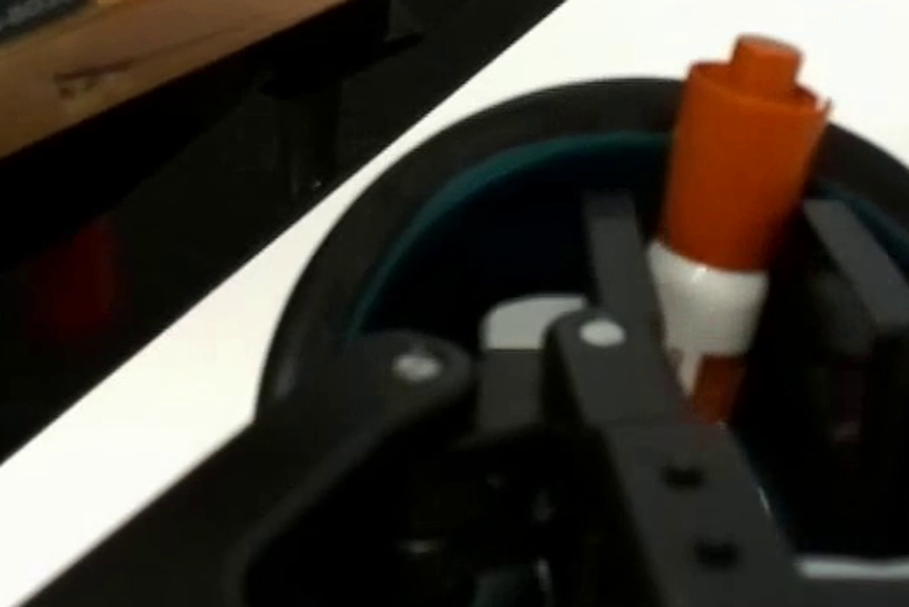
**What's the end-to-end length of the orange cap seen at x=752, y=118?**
about 3 cm

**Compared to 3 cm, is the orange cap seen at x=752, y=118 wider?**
nope

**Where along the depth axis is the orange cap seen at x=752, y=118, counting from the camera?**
about 16 cm

